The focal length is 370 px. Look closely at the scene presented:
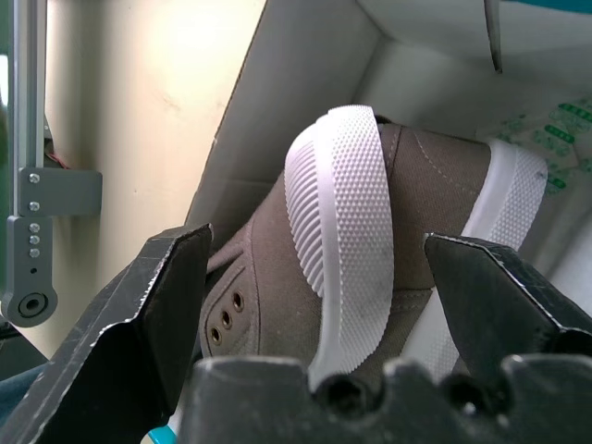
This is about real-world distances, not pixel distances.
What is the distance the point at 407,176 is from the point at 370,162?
1.5 cm

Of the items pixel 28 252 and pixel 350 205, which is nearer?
pixel 350 205

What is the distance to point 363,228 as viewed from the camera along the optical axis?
0.109 meters

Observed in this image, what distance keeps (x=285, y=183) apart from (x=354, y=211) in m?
0.030

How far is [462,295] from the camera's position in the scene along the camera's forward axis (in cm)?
8.6

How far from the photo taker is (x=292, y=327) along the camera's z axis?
0.121 m

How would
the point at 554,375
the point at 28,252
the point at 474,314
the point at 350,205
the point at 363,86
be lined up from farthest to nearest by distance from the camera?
1. the point at 28,252
2. the point at 363,86
3. the point at 350,205
4. the point at 474,314
5. the point at 554,375

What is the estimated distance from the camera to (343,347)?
11.4 centimetres

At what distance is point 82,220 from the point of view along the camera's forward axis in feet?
1.024

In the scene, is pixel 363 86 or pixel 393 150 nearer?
pixel 393 150

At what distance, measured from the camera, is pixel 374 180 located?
0.365 feet

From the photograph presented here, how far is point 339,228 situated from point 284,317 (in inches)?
1.46

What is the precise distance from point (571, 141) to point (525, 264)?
103mm

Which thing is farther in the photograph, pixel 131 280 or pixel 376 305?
pixel 376 305

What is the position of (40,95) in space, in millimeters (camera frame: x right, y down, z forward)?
(-178, -89, 257)

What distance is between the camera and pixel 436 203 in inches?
4.57

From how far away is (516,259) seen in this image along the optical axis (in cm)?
7.5

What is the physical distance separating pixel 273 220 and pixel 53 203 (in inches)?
9.28

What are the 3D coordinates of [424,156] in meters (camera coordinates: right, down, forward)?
(0.044, -0.021, 0.120)

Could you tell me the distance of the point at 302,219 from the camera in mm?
116

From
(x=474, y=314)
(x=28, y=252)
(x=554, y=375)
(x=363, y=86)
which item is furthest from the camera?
(x=28, y=252)

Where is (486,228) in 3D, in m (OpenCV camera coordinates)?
(0.059, 0.002, 0.111)

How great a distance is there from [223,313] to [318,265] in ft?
0.157
